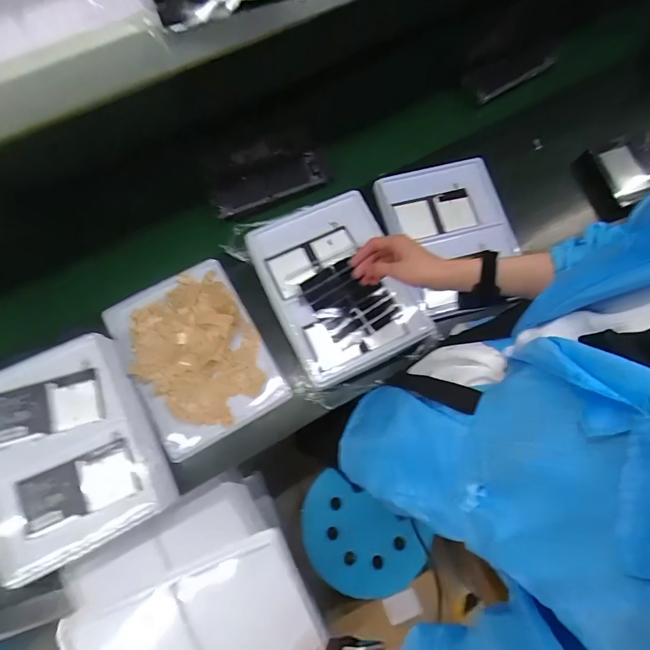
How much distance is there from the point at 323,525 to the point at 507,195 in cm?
103.5

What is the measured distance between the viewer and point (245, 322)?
30.75 inches

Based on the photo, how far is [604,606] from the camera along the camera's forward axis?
0.597 feet

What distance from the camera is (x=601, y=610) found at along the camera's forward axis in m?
0.183

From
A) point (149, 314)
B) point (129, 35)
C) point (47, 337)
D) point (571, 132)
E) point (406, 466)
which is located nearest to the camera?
point (129, 35)

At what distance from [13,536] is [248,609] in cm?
37.8

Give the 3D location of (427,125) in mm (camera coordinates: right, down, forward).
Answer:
(240, -469, 929)

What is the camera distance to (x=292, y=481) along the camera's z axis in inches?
54.02

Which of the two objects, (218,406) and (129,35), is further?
(218,406)

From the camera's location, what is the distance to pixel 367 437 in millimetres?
685

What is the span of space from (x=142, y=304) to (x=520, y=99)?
995 mm

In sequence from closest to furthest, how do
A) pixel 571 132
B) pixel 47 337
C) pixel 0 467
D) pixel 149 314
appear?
pixel 0 467 → pixel 149 314 → pixel 47 337 → pixel 571 132

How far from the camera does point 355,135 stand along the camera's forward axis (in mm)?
917

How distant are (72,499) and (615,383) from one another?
746mm

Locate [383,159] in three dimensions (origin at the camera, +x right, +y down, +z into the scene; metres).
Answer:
(0.145, -0.415, 0.992)

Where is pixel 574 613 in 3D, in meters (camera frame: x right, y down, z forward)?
(0.122, 0.141, 0.194)

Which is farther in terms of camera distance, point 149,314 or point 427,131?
point 427,131

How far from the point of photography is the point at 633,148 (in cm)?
90.5

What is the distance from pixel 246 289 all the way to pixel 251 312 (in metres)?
0.055

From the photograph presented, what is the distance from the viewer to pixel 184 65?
0.465 meters

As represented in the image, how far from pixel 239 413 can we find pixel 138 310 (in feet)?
0.961

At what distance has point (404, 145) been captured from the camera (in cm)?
97.7

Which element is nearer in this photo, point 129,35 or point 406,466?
point 129,35
